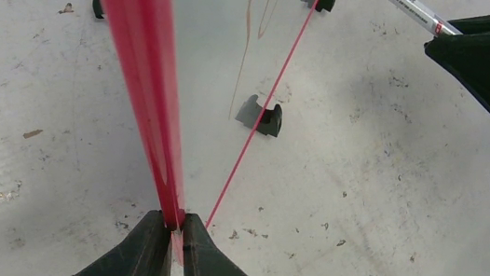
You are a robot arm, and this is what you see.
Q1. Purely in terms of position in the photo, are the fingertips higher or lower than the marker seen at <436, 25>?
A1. The fingertips are lower in the photo.

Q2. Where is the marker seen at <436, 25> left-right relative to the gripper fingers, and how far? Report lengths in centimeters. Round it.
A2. Around 17 cm to the right.

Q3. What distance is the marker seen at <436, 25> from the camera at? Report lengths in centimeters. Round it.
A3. The camera is 26 cm from the marker seen at <436, 25>.

